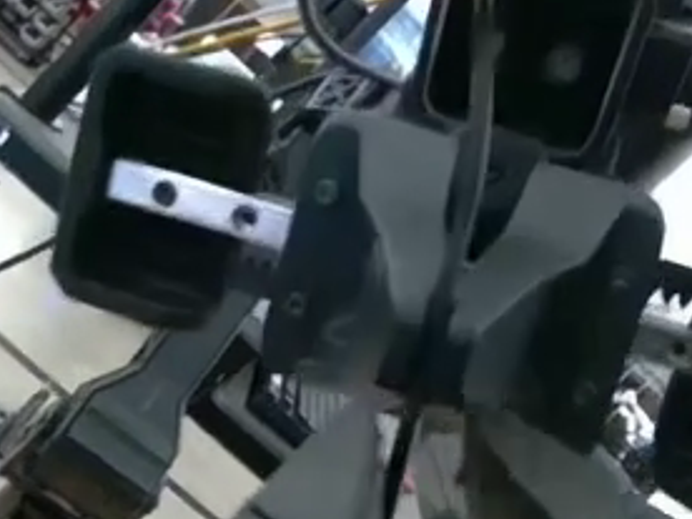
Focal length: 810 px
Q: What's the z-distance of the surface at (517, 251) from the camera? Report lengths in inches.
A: 5.6
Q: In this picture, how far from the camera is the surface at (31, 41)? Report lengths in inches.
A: 166.1
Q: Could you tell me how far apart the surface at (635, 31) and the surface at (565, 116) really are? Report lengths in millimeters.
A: 24
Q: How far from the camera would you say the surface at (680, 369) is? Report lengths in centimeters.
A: 17.3
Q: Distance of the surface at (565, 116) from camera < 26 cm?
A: yes
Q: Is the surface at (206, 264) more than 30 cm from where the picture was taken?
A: no
